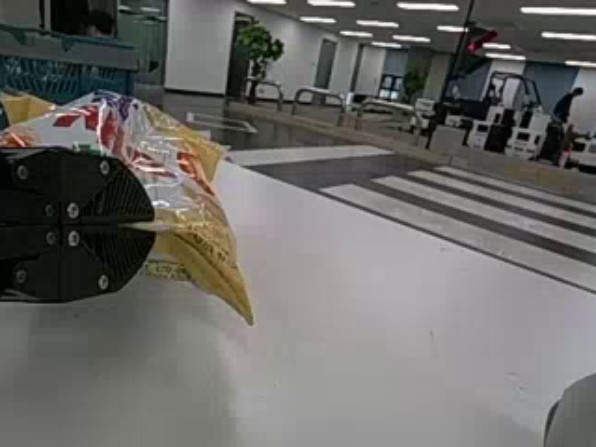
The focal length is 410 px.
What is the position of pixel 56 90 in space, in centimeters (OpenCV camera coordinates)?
(-34.5, -19.0, 55.8)

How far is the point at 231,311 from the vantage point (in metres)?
0.274

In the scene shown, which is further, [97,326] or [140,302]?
[140,302]

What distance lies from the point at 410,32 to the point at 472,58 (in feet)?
14.719

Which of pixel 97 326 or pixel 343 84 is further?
pixel 343 84

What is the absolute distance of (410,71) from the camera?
9523mm

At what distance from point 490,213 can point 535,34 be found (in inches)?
269.18

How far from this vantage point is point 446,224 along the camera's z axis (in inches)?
128.40

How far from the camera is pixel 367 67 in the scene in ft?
34.200

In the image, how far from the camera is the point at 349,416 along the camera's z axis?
0.674ft

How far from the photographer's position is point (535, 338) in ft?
1.017

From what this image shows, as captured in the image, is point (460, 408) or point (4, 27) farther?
point (4, 27)

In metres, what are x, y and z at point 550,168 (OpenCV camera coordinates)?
(3.930, -0.860, 6.451)

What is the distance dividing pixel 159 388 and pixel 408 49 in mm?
10917

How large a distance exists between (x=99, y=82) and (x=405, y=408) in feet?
2.030

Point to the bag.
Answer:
[159,159]

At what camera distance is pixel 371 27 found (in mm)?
9448

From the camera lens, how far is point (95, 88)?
606 millimetres
